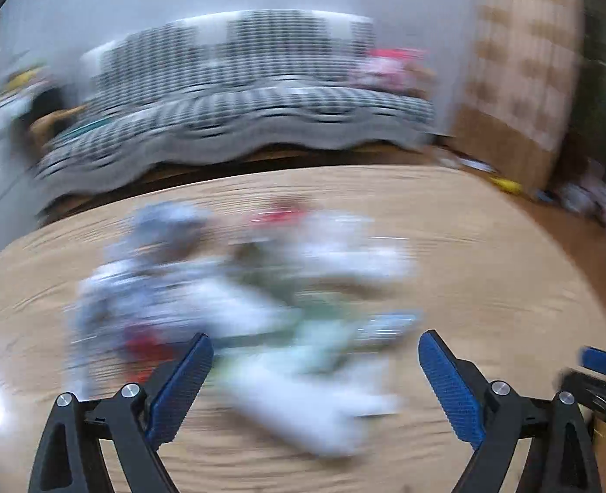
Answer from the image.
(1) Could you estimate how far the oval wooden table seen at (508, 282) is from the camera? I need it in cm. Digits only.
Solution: 26.6
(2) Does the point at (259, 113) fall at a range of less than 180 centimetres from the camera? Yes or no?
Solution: yes
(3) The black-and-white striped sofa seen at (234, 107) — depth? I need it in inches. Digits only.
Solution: 31.5
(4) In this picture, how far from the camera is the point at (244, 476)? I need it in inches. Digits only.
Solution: 5.1
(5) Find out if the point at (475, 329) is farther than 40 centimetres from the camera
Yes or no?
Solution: no
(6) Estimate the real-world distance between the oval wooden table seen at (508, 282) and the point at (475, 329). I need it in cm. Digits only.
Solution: 10.7
